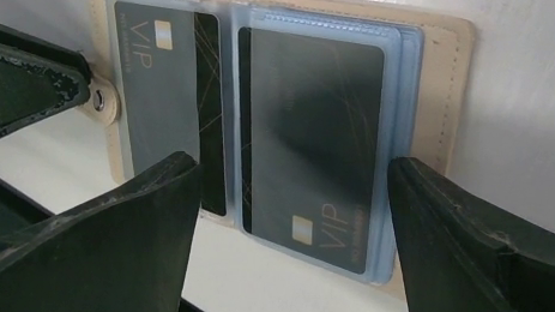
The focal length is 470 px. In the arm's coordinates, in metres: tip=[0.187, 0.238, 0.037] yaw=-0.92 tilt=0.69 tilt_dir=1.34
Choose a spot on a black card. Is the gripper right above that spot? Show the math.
Black card: at (311, 90)
Where the gripper would land: (320, 140)
Gap right in the picture ≈ -0.004 m
Gap up in the picture ≈ 0.017 m
Picture right, in the arm's axes = (cos(yaw), sin(yaw)) = (cos(-0.92), sin(-0.92)) = (0.606, -0.796)
Picture up, in the arm's axes = (-sin(yaw), cos(yaw)) = (0.796, 0.606)
Move = gap right × picture right + gap up × picture up = -0.004 × (0.606, -0.796) + 0.017 × (0.796, 0.606) = (0.011, 0.013) m
New position = tip + move = (0.187, 0.238) + (0.011, 0.013) = (0.198, 0.251) m
Distance to move = √(0.011² + 0.013²) = 0.017 m
Lined up (within 0.02 m)? 0.017 < 0.02, so yes
